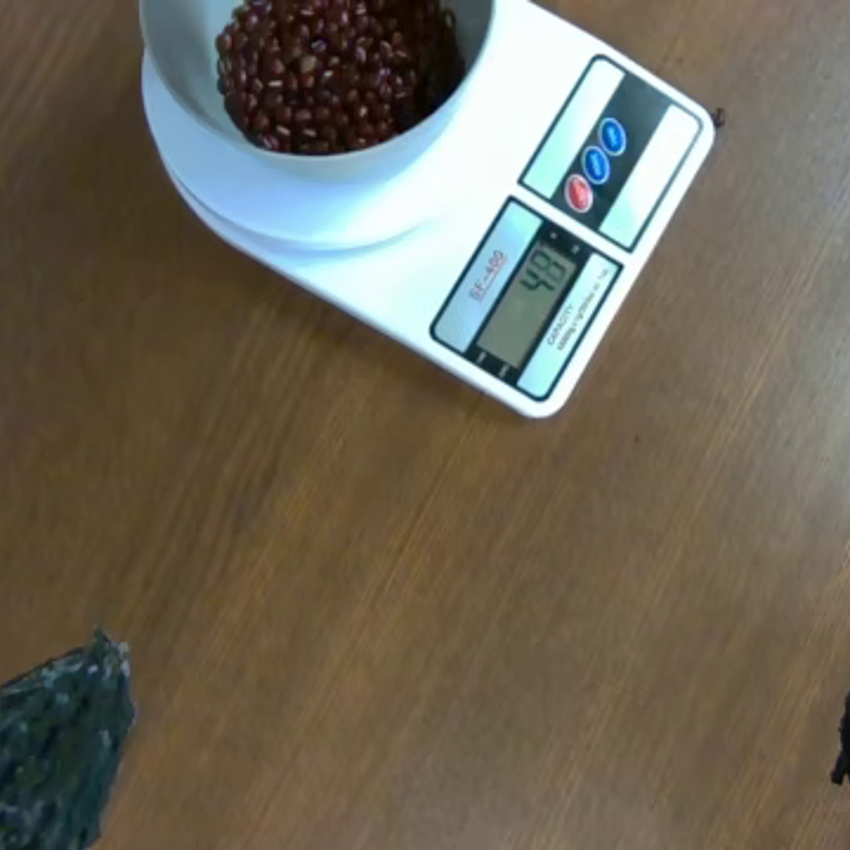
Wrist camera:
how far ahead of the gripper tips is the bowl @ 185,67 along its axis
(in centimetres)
Roughly 23.1 centimetres.
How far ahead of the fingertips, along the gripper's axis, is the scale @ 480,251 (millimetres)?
Roughly 241 millimetres.
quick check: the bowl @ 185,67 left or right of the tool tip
Left.
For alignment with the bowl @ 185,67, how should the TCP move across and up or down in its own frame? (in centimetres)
Left: 11.3 centimetres, up: 6.8 centimetres.
